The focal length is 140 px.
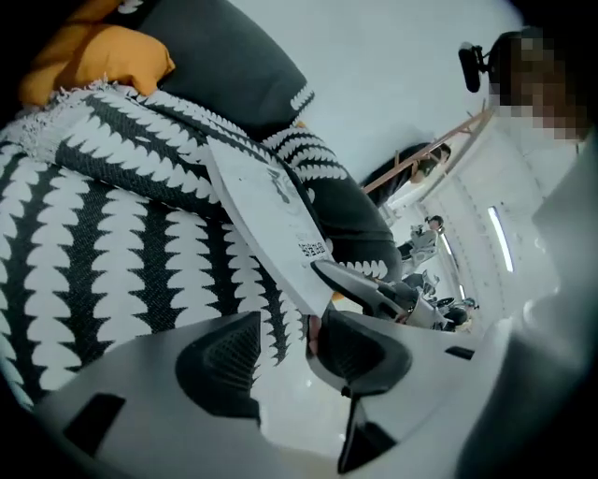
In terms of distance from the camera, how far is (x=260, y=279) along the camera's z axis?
176mm

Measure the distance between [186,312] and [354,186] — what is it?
0.392 metres

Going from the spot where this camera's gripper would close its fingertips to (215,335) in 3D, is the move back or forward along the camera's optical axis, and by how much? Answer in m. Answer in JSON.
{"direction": "back", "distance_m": 0.053}

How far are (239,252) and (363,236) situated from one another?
0.251 metres

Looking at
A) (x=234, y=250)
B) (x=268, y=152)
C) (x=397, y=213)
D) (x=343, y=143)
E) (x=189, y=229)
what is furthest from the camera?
(x=397, y=213)

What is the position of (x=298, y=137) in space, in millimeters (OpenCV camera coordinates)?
(-1, -312, 368)

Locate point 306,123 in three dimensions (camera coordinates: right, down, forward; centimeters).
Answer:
(3.3, -53.3, 52.4)

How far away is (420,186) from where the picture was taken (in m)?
3.046

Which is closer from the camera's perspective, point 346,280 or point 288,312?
point 346,280

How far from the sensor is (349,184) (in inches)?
12.99

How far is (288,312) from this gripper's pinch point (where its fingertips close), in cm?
10.5

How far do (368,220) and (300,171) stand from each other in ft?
0.697

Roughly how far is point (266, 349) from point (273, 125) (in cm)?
55.9

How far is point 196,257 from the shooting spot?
0.124 metres

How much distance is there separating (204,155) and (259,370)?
293 millimetres

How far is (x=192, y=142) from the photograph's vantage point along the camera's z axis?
0.488 ft

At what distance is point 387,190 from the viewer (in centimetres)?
108.9

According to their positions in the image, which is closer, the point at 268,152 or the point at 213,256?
the point at 213,256

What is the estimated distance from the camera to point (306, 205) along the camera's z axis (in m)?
0.316

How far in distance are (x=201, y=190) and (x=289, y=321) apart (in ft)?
0.706

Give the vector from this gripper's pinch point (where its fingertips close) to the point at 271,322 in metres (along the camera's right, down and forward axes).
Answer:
(-0.044, 0.052, 0.058)

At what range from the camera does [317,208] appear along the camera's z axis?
13.16 inches

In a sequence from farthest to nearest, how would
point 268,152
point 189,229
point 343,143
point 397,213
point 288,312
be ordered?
point 397,213 > point 343,143 > point 268,152 > point 288,312 > point 189,229

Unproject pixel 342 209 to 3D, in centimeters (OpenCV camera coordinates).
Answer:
(10.0, -7.4, 31.0)

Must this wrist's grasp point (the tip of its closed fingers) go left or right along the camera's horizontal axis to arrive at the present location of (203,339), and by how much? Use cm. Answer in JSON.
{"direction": "left", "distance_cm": 5.4}

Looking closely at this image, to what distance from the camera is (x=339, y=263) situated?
0.302 metres

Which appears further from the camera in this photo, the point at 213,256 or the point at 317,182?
the point at 317,182
